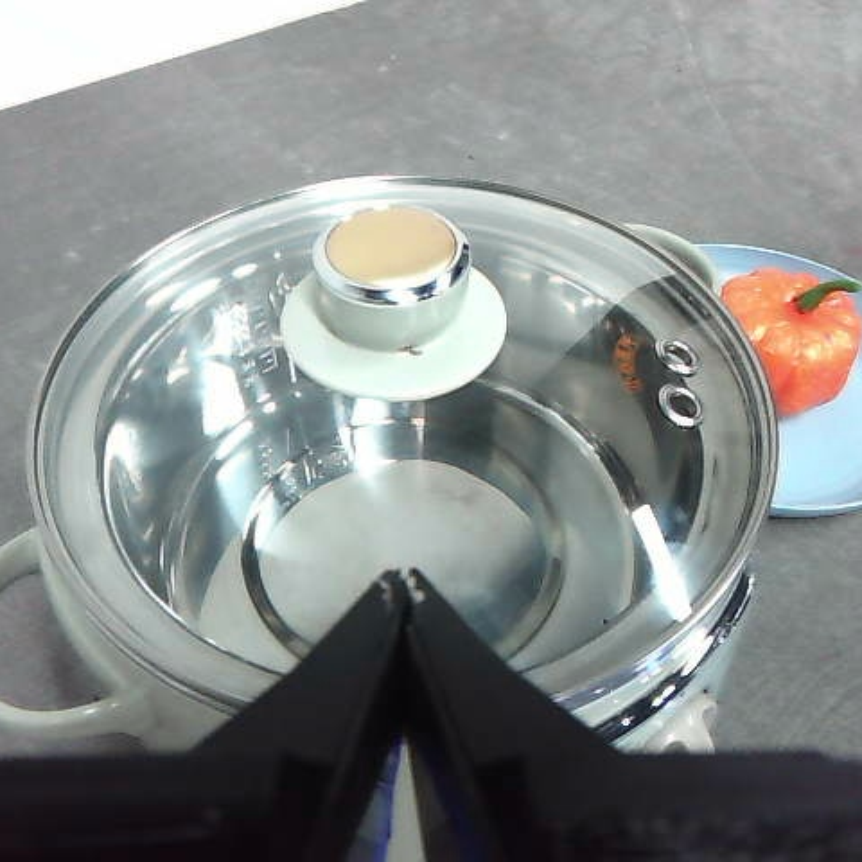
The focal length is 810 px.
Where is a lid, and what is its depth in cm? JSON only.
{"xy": [570, 471], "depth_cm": 35.2}
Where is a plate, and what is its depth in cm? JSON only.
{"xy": [857, 449], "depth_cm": 42.0}
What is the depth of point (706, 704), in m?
0.232
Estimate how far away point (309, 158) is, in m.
0.621
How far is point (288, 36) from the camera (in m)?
0.758
